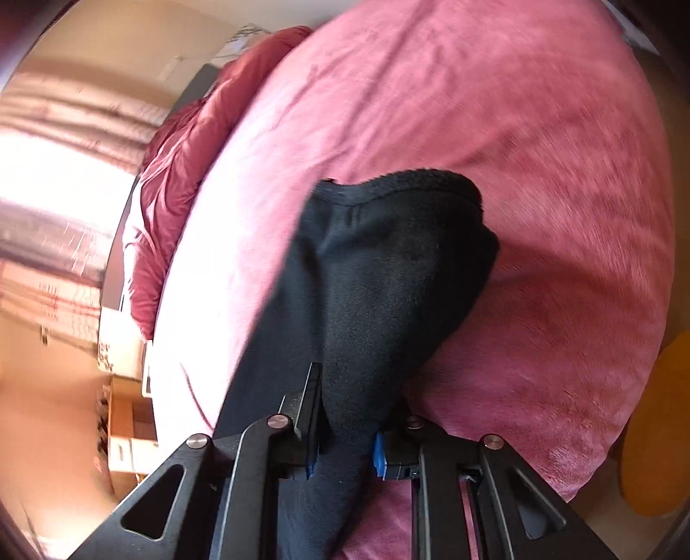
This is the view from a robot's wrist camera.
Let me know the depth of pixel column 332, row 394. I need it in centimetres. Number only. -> 9.4
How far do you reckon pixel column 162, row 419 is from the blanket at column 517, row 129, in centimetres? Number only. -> 86.4
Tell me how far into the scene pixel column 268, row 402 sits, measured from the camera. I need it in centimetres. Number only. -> 18.6
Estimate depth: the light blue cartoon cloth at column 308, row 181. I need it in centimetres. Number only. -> not in view
